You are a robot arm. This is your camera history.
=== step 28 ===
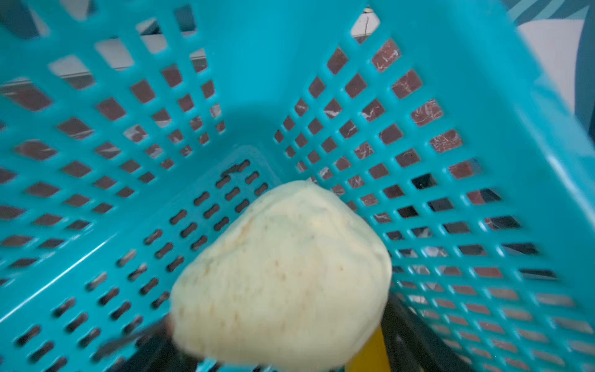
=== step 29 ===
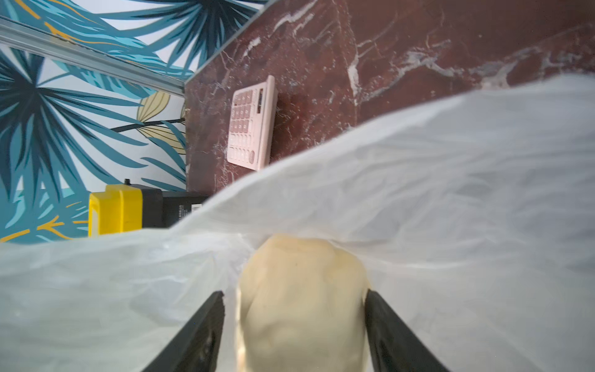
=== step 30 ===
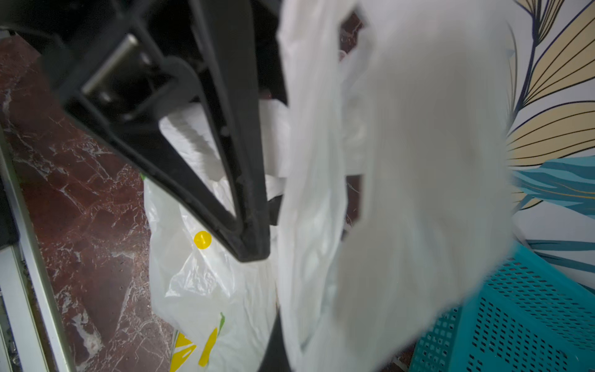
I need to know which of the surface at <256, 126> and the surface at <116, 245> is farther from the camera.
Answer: the surface at <116, 245>
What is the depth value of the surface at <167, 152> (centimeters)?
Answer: 7.6 centimetres
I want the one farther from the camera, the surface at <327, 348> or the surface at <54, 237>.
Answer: the surface at <54, 237>
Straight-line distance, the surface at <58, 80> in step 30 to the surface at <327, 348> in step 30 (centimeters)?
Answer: 12.8 centimetres
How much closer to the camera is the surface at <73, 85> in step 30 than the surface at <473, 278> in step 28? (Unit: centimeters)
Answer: 3.4 centimetres
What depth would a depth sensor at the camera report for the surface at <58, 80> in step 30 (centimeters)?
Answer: 5.9 centimetres
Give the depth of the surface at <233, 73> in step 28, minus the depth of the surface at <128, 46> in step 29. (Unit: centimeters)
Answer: -37.3 centimetres
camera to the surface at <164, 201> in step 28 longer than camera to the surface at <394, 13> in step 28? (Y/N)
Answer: Y
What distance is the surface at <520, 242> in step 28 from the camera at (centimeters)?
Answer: 7.2 centimetres
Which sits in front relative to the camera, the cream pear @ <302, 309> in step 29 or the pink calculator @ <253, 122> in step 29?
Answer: the cream pear
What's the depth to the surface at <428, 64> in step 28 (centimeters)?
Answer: 6.1 centimetres
